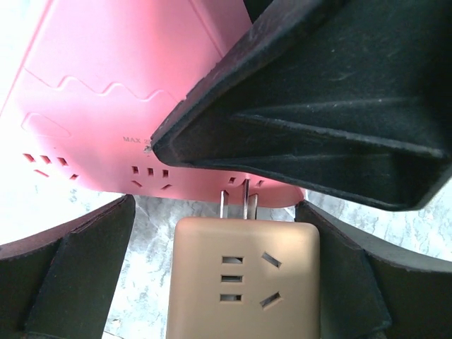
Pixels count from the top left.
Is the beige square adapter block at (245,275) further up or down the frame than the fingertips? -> down
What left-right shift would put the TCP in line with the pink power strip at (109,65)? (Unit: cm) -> 2.4 cm to the left
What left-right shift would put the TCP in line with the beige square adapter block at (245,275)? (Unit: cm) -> 1.3 cm to the right
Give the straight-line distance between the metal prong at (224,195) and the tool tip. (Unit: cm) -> 2.5 cm
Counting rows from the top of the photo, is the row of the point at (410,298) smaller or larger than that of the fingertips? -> larger
